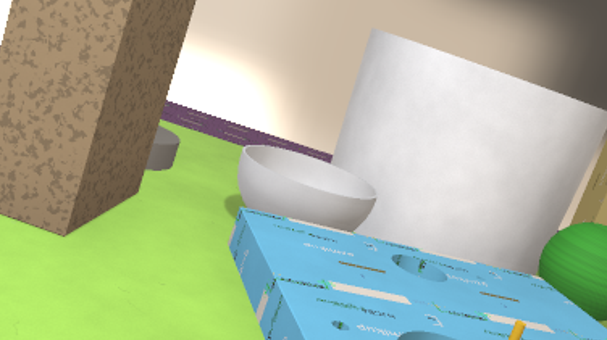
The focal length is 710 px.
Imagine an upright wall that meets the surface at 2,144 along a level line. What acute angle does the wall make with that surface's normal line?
90°

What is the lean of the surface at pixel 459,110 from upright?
3°

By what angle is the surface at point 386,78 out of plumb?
2°

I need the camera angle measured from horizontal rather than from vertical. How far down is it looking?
12°

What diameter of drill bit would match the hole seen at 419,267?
1.3 inches

